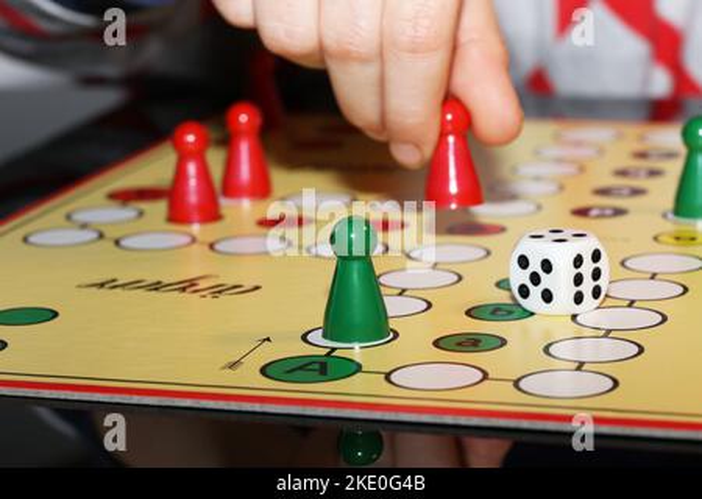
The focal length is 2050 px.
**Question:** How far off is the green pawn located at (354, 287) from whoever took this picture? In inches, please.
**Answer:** ~15.1 inches.

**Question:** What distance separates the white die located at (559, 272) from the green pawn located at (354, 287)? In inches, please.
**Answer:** ~1.6 inches.

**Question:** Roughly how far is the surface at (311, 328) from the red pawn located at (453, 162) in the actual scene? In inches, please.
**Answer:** ~3.3 inches.

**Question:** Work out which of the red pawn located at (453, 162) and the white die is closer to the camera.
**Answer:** The white die.

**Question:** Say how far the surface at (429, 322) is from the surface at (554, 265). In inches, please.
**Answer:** ~1.0 inches.

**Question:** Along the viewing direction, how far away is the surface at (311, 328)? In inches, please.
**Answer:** ~15.5 inches.

